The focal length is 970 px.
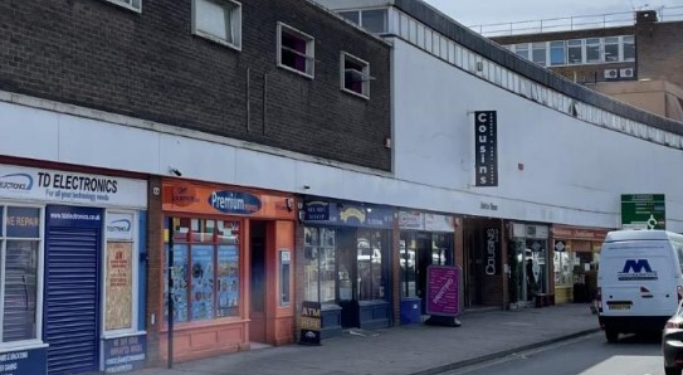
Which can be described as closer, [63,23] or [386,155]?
[63,23]

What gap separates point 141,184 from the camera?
15.3 m

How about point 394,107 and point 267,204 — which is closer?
point 267,204

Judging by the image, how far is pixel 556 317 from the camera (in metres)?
29.4

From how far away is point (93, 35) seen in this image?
14.3 m

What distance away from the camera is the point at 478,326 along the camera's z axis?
25.5 metres

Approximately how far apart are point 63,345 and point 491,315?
60.6ft

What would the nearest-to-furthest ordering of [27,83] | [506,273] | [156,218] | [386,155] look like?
[27,83], [156,218], [386,155], [506,273]

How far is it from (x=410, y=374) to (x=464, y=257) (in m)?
18.2

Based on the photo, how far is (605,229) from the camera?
4472 centimetres

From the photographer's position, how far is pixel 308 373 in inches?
602

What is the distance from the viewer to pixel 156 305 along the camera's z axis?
1554cm

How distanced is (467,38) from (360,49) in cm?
825

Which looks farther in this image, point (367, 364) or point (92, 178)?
point (367, 364)

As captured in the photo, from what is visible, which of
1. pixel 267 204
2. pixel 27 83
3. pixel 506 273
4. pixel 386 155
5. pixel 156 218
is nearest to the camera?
pixel 27 83

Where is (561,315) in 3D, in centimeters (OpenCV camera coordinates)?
(671, 393, 3058)

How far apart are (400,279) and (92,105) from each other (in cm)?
1305

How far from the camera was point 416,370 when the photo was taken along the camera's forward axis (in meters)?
16.0

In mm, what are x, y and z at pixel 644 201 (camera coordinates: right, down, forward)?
(13835, 688, 46333)

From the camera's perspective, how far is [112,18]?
582 inches

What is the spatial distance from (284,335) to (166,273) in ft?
15.0

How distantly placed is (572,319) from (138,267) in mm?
17204

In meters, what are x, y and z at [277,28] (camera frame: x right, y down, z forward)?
(-1.33, -3.27, 19.97)
